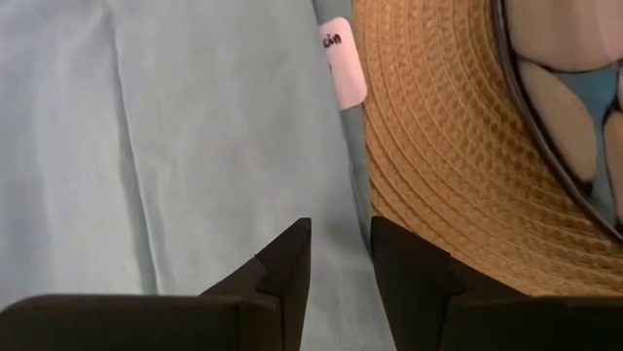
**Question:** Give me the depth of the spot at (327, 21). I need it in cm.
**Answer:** 13.0

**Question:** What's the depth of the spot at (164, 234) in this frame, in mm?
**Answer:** 155

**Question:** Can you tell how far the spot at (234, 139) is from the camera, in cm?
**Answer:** 14.3

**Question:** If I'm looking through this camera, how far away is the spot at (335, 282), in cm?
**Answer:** 12.8

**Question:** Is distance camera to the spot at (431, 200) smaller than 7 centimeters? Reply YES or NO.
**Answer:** NO

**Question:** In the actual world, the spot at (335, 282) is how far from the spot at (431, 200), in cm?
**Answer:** 5.0

